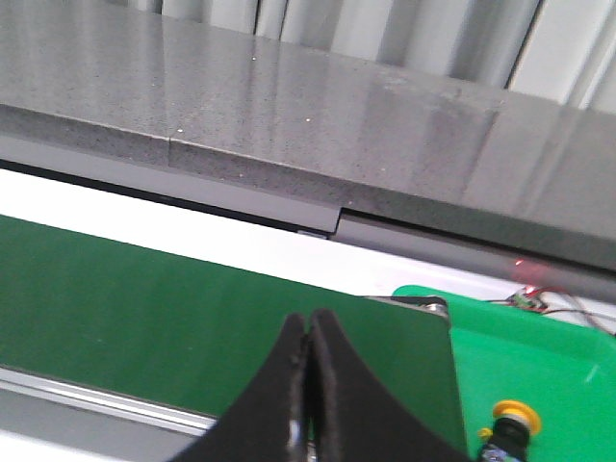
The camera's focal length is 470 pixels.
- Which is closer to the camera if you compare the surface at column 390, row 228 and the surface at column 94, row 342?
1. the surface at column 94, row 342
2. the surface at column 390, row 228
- 1
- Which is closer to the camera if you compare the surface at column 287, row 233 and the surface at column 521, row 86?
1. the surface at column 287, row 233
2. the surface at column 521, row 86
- 1
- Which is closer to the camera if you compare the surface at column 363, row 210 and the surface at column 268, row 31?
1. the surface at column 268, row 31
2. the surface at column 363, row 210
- 2
